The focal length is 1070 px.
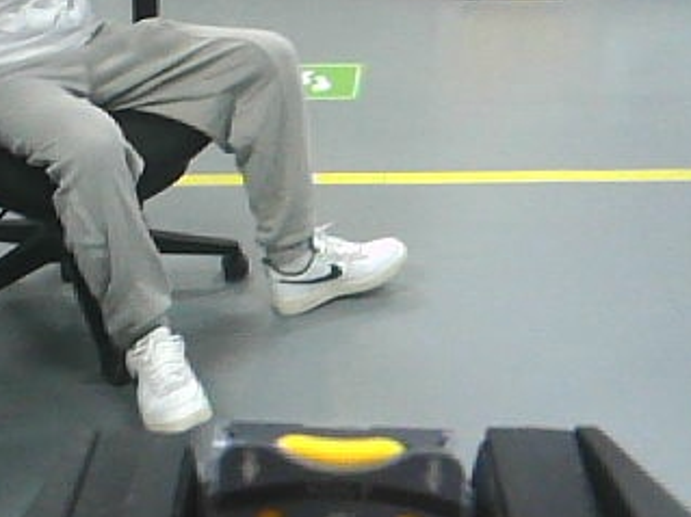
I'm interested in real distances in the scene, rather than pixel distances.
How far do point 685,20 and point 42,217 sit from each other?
232.8 centimetres

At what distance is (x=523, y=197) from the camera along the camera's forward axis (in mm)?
2361

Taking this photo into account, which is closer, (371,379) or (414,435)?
(414,435)

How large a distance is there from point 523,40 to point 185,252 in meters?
1.580

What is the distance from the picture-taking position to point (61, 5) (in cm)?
184.9

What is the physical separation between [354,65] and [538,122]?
0.662m

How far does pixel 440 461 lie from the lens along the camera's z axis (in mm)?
104

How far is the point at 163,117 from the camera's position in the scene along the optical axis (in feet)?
6.037

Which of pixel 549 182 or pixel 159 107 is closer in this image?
pixel 159 107

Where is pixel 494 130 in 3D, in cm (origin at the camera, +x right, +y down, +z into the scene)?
(37.5, -32.1, 268.2)

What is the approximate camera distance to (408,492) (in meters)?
0.101

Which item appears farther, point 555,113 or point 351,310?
point 555,113

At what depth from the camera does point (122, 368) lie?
6.057 ft

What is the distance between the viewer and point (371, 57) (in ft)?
10.460

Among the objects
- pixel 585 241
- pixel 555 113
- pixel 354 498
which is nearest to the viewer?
pixel 354 498

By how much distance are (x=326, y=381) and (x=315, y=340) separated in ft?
0.413

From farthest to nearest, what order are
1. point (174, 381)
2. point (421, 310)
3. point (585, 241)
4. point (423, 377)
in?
point (585, 241)
point (421, 310)
point (423, 377)
point (174, 381)

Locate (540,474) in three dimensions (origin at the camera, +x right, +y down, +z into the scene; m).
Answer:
(0.019, 0.021, 0.106)

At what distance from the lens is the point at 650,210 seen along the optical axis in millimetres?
2282

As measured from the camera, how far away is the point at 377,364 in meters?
1.866

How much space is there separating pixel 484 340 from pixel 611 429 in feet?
0.994

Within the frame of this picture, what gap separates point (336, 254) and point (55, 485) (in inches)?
74.62

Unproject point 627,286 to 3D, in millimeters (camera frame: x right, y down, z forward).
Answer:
(531, 53, 2034)
